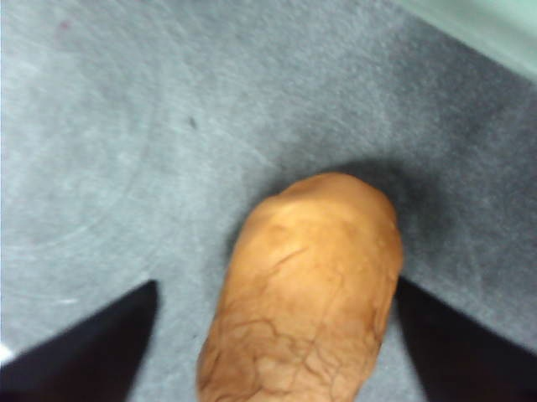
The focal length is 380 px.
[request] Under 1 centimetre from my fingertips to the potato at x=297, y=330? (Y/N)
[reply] N
